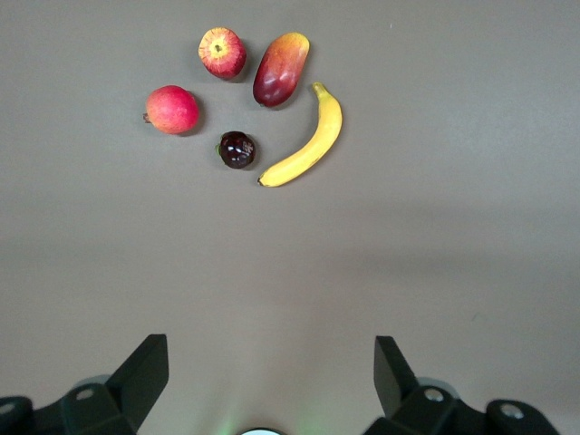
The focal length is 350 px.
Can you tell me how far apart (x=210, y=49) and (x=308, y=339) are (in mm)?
526

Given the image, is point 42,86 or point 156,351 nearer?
point 156,351

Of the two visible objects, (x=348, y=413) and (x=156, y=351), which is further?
(x=348, y=413)

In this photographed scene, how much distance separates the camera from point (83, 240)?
0.65 m

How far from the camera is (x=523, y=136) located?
580 millimetres

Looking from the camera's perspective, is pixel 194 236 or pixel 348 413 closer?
pixel 194 236

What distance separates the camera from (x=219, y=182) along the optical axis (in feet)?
2.04

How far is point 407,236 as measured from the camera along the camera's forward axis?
2.038 feet

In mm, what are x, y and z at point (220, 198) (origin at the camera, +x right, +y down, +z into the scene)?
(-129, -40, 627)

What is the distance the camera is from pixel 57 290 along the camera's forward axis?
67.4 centimetres

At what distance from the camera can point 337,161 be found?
1.985 ft

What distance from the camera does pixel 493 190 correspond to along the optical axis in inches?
23.50

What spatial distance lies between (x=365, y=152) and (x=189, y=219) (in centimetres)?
33.3

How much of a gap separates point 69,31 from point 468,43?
66.1 centimetres

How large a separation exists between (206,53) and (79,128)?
0.28 metres

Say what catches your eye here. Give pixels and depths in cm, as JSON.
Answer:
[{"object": "plainer pinkish-red fruit", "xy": [171, 109], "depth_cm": 54.1}, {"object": "banana", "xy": [318, 147], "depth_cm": 56.5}, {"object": "red-and-yellow mango-like fruit", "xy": [279, 69], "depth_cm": 52.8}]

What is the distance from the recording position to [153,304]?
670mm

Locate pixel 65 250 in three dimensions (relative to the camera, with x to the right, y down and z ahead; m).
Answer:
(-0.429, 0.055, 0.658)
